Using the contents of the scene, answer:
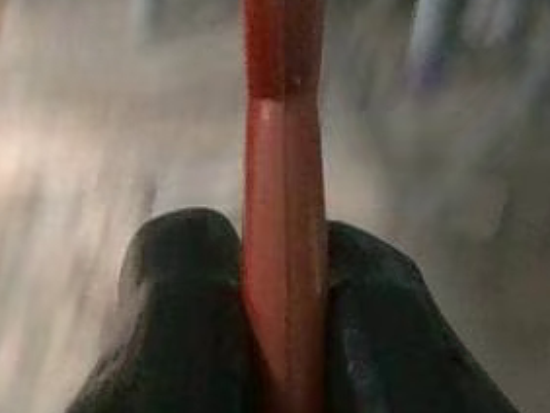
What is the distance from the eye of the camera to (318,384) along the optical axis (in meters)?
0.069

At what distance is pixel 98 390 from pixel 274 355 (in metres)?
0.015

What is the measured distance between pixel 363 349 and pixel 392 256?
14mm

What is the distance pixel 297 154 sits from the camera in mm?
76

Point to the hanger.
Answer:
(285, 127)

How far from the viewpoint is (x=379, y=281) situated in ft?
0.237

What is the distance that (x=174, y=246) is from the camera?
8.1cm

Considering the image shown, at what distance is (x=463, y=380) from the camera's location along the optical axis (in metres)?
0.062

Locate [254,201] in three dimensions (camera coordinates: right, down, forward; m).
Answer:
(-0.002, 0.000, 0.076)

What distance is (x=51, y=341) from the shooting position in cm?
101.3

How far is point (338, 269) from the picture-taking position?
75mm

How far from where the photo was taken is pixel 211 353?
66 mm

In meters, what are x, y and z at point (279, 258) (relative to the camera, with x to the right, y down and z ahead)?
(0.000, 0.005, 0.073)
